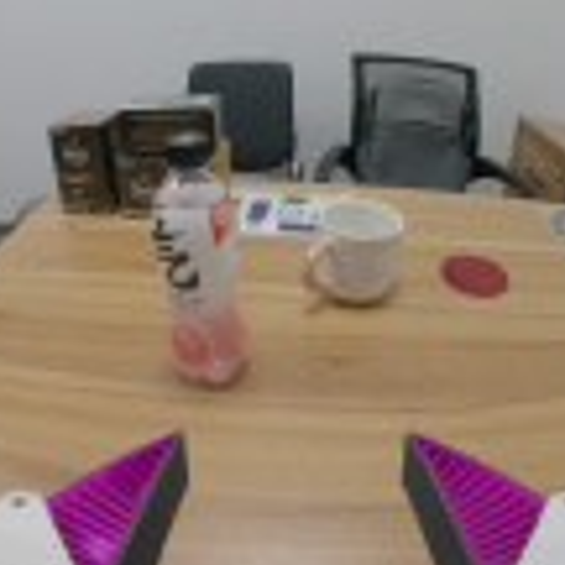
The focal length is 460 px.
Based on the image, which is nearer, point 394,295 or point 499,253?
point 394,295

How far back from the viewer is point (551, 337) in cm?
43.8

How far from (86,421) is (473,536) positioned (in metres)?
0.34

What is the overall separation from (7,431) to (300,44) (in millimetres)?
1660

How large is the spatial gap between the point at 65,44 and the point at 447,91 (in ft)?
5.03

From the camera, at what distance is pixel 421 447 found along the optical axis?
13.4 cm

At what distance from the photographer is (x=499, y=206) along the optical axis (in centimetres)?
71.0

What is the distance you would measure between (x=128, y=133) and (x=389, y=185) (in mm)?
869

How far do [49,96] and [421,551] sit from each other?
2102 millimetres

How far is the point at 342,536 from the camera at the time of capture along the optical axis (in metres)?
0.28

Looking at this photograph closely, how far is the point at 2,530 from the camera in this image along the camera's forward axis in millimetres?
77

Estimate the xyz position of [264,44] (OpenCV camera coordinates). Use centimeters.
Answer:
(-7.7, -91.5, 159.6)

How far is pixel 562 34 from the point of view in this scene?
1.43 m

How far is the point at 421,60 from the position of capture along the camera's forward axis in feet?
4.30

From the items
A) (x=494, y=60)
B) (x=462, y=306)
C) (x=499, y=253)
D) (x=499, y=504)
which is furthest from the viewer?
(x=494, y=60)

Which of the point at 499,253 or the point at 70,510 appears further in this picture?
the point at 499,253

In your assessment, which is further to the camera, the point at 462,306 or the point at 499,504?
the point at 462,306

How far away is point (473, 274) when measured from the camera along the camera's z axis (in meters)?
0.54

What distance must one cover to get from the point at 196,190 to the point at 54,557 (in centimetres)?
25.8

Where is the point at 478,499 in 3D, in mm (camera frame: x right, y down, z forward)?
(51, 58, 103)

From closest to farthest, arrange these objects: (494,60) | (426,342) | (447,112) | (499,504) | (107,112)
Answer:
(499,504)
(426,342)
(107,112)
(447,112)
(494,60)

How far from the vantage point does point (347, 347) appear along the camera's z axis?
0.43 meters

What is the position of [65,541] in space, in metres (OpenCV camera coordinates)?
(-0.050, 0.059, 0.082)
